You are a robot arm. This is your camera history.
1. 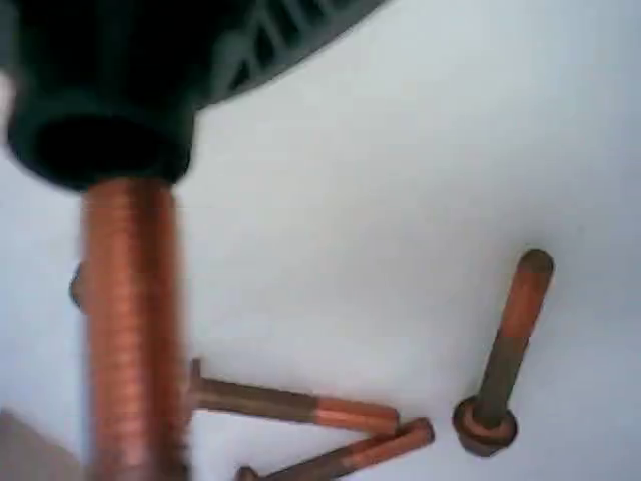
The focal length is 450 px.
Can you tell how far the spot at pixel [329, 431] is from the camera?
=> around 0.209 m
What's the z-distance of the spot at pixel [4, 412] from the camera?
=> around 0.204 m
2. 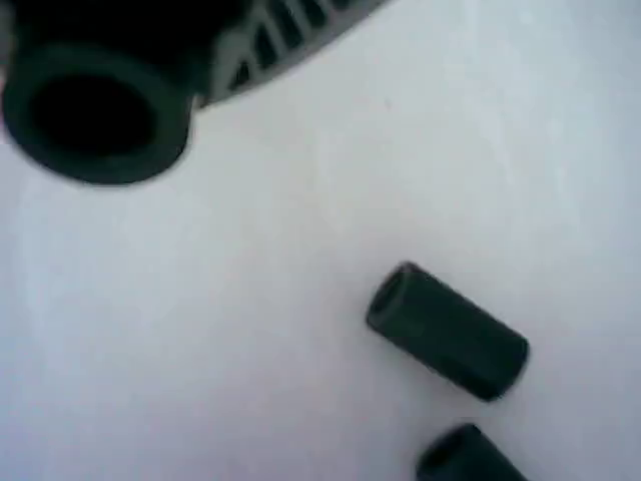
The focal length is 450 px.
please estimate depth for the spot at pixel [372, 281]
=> around 0.232 m
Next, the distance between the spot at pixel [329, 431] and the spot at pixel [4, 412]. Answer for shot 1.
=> around 0.148 m
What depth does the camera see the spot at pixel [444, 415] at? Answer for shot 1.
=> around 0.215 m
